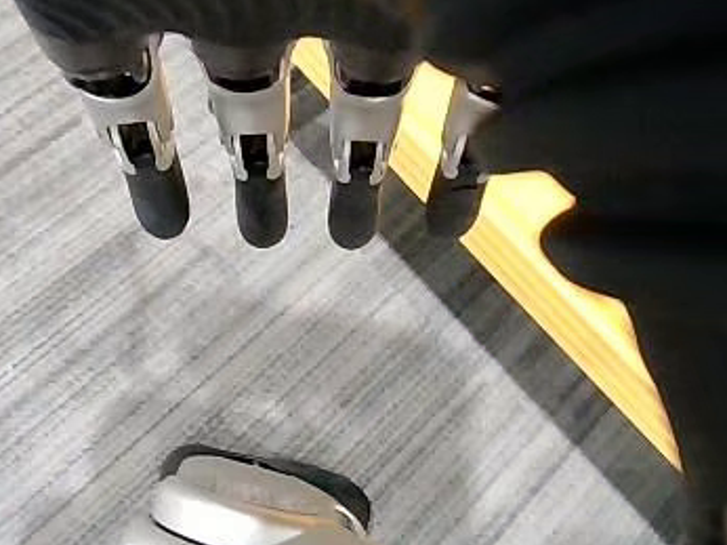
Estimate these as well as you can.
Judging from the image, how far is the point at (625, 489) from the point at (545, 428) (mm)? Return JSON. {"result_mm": 96}
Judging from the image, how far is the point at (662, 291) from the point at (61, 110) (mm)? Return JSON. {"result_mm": 676}
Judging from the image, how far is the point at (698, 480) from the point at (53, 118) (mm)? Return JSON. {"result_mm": 672}
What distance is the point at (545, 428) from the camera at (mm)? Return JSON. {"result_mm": 634}
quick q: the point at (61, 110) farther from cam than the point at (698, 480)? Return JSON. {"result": true}
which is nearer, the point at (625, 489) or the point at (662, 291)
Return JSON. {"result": "point at (662, 291)"}
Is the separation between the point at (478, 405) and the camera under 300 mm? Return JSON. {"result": false}
